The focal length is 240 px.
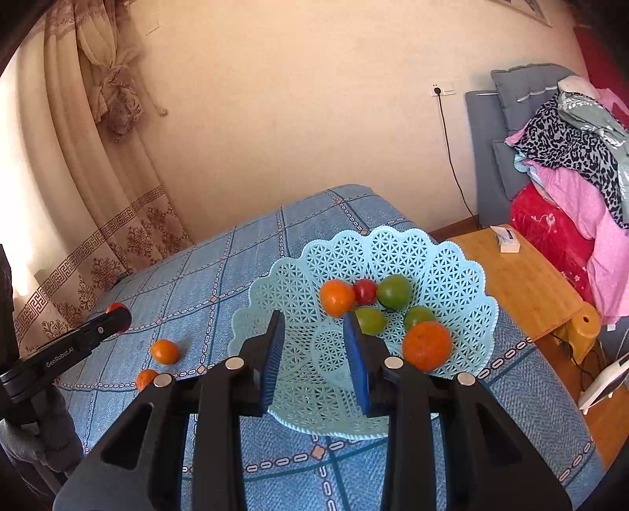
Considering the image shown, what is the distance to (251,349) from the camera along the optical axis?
8.7 cm

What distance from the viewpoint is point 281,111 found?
95.0 centimetres

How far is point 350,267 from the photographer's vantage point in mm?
270

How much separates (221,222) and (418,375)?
4.120ft

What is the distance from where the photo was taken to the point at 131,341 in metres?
0.329

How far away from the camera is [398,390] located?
63 mm

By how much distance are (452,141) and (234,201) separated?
4.032ft

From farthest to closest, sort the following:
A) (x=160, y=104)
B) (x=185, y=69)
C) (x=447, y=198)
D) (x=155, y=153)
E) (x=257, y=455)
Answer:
1. (x=447, y=198)
2. (x=155, y=153)
3. (x=160, y=104)
4. (x=185, y=69)
5. (x=257, y=455)

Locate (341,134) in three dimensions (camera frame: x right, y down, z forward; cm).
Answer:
(14.2, -58.2, 103.1)

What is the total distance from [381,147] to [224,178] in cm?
78.7

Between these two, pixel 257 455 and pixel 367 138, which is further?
pixel 367 138

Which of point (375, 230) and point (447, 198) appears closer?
point (375, 230)

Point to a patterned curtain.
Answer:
(98,177)

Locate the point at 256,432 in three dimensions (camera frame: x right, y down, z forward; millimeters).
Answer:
(-49, 154, 169)

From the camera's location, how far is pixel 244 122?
0.956 metres

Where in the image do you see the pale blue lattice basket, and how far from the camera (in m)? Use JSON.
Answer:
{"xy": [393, 244], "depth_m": 0.252}

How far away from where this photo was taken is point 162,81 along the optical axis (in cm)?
76.6

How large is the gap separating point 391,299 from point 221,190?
1.102m

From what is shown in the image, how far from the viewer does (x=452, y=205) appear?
1.274 m

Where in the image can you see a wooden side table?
[523, 283]

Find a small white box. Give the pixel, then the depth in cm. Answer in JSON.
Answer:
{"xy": [507, 238], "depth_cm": 74.2}
